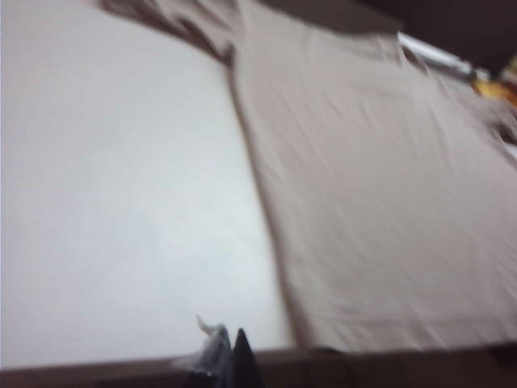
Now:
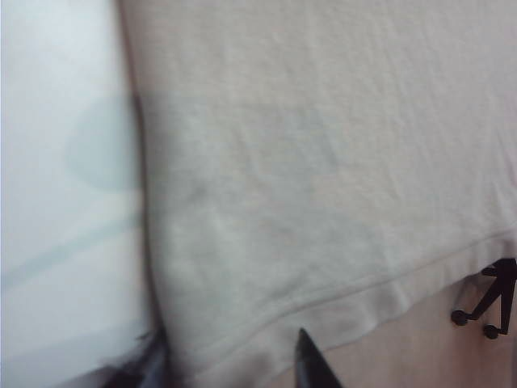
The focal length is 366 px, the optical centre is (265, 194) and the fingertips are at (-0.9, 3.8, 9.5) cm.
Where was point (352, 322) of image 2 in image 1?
[399, 338]
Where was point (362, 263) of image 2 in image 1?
[398, 310]
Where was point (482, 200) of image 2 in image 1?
[493, 293]
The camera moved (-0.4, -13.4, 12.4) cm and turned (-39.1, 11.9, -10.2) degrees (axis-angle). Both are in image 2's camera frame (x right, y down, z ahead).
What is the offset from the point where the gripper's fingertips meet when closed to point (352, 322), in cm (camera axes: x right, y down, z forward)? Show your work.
Match in image 1: (399, 338)
Lens distortion: small
Without the rotation = (399, 338) rotated by (39.1, -11.9, 10.2) degrees = (309, 91)
Shift in y = 91 - 322 = -231 px
Pixels from centre = 91 - 194 = -103 px
Depth = (focal length · move down - pixels from centre · move ahead) / shift = (366 · (-13.4) - (-103) · 12.4) / (-231) = (-4904.4 - (-1277.2)) / (-231) = -3627.2 / (-231) = 15.7 cm
Right of the camera = (x - centre x) · depth / focal length = (352 - 265) · 15.7 / 366 = 3.7 cm
Down from the camera = (y - centre y) · depth / focal length = (322 - 194) · 15.7 / 366 = 5.5 cm
Offset = (right, down, depth) - fingertips = (3.7, 5.5, 15.7) - (-0.9, 3.8, 9.5) = (4.6, 1.7, 6.2) cm
Between the fingers? no
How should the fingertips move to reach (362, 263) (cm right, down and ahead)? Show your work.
Match in image 1: (398, 310)
Lens distortion: small
Without the rotation = (398, 310) rotated by (39.1, -11.9, 10.2) degrees = (316, 66)
Shift in y = 66 - 263 = -197 px
Pixels from centre = 66 - 194 = -128 px
Depth = (focal length · move down - pixels from centre · move ahead) / shift = (366 · (-13.4) - (-128) · 12.4) / (-197) = (-4904.4 - (-1587.2)) / (-197) = -3317.2 / (-197) = 16.8 cm
Right of the camera = (x - centre x) · depth / focal length = (362 - 265) · 16.8 / 366 = 4.5 cm
Down from the camera = (y - centre y) · depth / focal length = (263 - 194) · 16.8 / 366 = 3.2 cm
Offset = (right, down, depth) - fingertips = (4.5, 3.2, 16.8) - (-0.9, 3.8, 9.5) = (5.4, -0.6, 7.3) cm
Between the fingers? no
